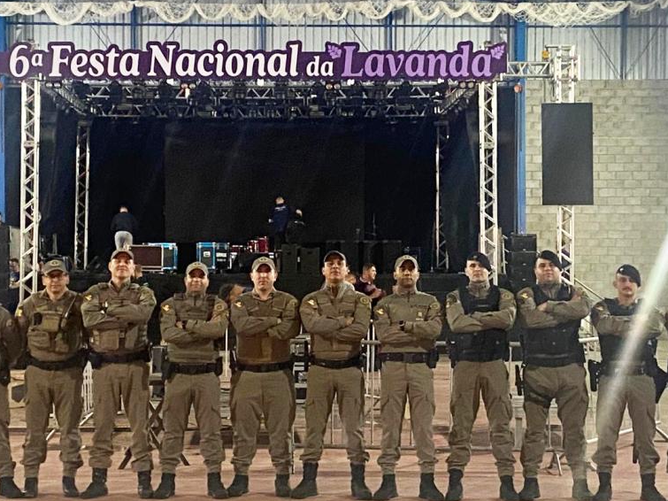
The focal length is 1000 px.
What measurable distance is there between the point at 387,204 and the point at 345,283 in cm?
1483

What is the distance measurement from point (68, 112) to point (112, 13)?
2171 mm

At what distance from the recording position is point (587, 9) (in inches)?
758

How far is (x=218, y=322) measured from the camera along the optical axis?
274 inches

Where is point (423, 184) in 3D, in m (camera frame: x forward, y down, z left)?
(21.88, -1.44, -1.96)

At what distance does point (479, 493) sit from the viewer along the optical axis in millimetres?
7221

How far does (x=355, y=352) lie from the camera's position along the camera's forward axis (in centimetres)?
707

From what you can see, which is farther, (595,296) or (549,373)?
(595,296)

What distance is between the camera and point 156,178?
21994mm

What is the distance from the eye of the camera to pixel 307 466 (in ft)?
23.1

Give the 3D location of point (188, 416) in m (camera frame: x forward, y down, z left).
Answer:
(7.05, 1.17, 1.03)

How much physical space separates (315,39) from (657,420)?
15.3 metres

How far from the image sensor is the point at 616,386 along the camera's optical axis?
7.00 meters

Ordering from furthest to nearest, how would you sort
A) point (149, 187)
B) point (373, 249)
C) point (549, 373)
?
point (149, 187), point (373, 249), point (549, 373)

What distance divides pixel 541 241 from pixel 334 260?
15.5m

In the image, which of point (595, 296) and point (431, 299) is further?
point (595, 296)

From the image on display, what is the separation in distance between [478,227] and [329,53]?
582 cm

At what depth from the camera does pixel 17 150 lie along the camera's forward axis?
20.0 meters

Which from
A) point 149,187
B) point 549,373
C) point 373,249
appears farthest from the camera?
point 149,187

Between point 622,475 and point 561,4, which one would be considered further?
point 561,4

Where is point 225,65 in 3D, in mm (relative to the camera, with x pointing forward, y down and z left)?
(15614, -2887, 1703)

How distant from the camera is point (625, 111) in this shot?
73.0 ft

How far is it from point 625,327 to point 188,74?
10.1m
